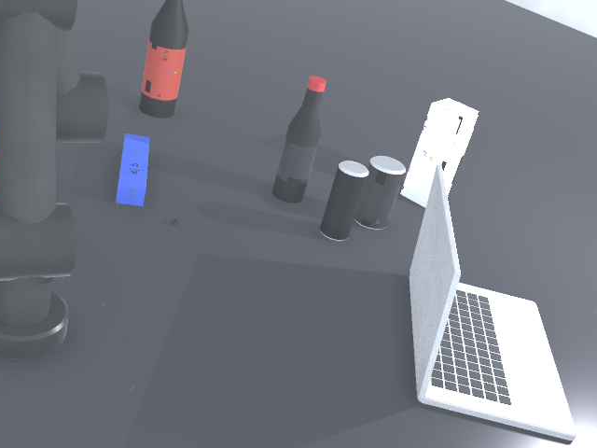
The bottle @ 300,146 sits 1.40 m from the camera.
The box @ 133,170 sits 1.34 m from the camera.
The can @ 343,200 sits 1.33 m from the camera.
